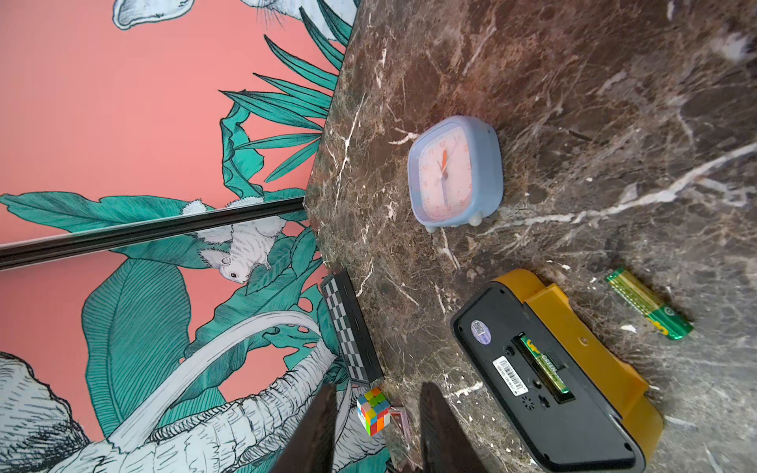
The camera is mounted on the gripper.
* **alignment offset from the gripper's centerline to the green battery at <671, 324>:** right by 183 millimeters; down by 27 millimeters
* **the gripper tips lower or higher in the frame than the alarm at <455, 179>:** lower
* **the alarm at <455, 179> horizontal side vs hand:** right
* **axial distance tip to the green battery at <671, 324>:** 65 millimeters
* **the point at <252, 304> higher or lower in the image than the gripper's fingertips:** higher
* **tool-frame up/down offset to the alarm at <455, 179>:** up by 26 millimeters
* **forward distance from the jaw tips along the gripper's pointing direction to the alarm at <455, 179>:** 188 millimeters
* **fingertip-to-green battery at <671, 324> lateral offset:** right by 183 millimeters
